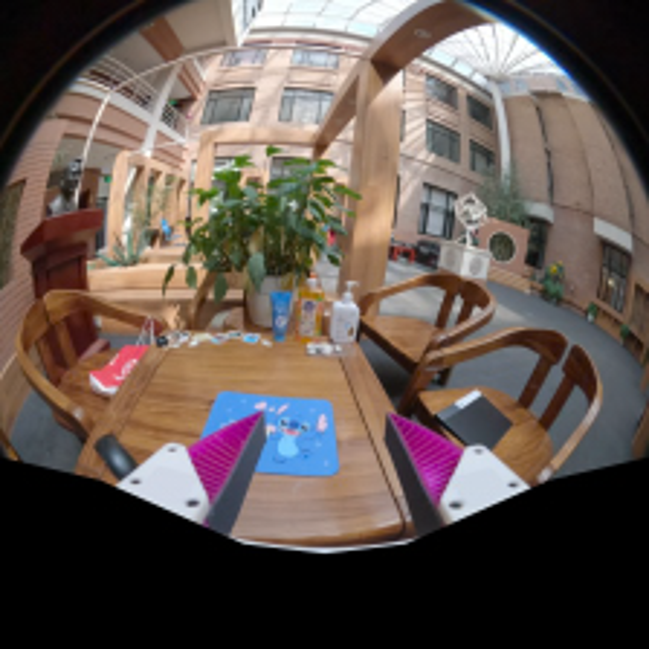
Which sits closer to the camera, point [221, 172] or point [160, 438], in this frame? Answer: point [160, 438]
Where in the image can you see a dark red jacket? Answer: Not in the image
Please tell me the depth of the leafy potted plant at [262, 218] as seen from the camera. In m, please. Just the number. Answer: 1.06
